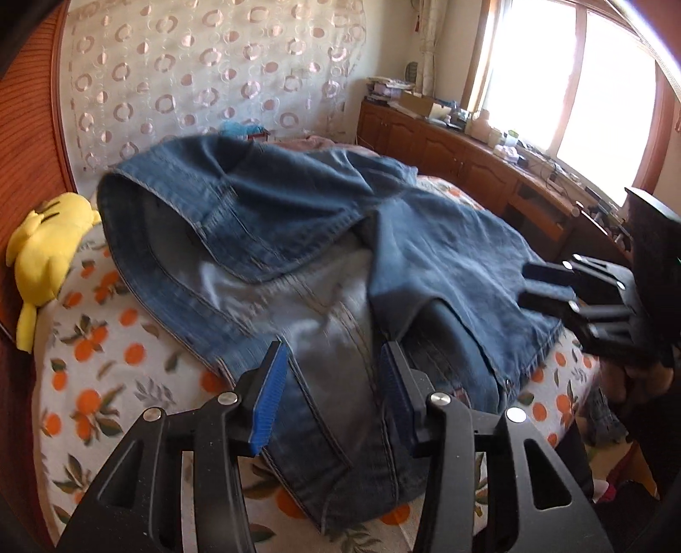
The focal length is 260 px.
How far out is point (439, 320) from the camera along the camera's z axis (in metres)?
0.178

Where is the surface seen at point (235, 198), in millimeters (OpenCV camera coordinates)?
(-95, -84, 232)

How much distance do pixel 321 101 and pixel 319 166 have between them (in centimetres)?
190.5

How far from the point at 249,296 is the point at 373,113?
82.17 inches

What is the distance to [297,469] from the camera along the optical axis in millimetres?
125

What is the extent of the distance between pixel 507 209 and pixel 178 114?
2179mm

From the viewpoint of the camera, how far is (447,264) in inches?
10.21

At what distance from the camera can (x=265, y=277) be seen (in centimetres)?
21.9

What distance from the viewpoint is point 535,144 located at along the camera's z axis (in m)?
1.125

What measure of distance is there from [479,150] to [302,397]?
1546 mm

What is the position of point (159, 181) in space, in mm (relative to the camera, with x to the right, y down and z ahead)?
(-154, -91, 182)

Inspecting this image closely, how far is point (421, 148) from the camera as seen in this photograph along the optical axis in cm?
150.0

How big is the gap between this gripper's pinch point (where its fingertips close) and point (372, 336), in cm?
6.6

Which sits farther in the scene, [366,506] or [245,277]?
[245,277]

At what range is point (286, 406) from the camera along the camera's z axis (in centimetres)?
14.7

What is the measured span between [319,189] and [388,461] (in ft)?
0.831

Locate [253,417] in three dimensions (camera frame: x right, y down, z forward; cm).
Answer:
(-2.4, 4.0, 6.9)

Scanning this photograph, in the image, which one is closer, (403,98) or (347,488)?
(347,488)

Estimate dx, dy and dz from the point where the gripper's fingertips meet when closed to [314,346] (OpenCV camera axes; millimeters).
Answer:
(-13, 10, 52)

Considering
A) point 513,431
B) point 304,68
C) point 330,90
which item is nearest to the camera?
point 513,431

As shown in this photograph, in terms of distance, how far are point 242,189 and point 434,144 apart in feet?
5.238

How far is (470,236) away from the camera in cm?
30.2

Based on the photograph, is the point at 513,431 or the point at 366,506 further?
the point at 366,506

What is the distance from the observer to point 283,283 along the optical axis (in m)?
0.219

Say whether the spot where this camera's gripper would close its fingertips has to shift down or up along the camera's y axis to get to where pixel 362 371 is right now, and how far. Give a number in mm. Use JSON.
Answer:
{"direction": "down", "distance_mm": 25}

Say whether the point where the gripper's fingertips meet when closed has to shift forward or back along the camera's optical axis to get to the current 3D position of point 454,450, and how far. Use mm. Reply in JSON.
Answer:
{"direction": "back", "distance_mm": 79}

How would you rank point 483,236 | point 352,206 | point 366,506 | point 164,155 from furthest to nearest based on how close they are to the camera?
point 483,236
point 352,206
point 164,155
point 366,506
